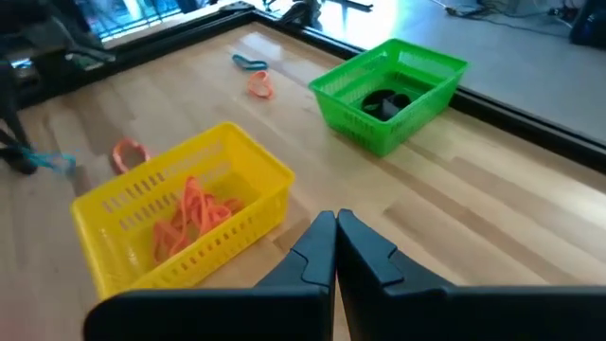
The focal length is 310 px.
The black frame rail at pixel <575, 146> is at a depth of 296 mm.
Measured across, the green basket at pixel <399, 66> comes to 160 mm.
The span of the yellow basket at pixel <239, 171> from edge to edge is 152 mm.
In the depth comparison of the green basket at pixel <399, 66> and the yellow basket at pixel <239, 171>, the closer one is the yellow basket.
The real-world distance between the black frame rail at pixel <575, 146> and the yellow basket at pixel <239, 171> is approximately 335 mm.
